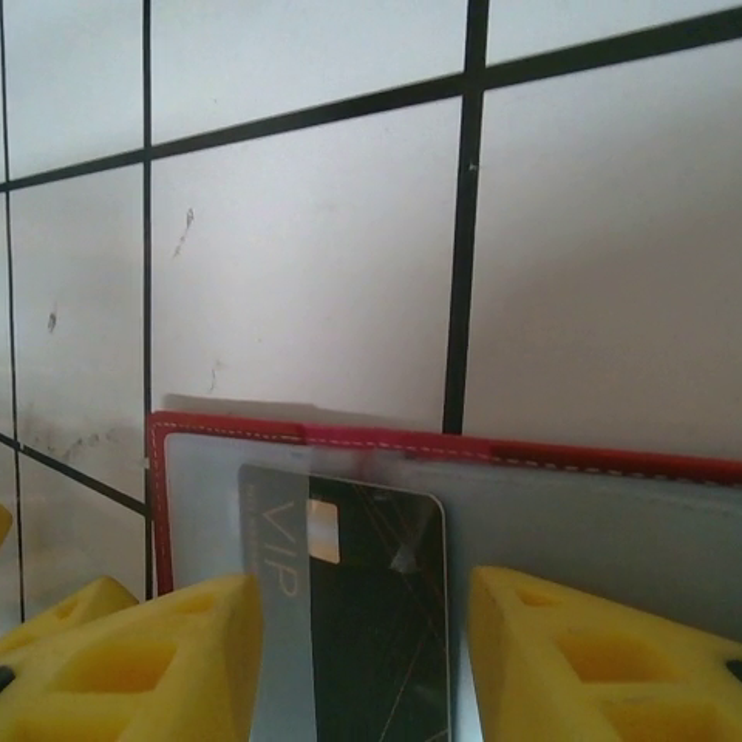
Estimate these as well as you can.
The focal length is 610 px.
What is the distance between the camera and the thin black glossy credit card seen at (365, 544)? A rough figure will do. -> ~11 cm
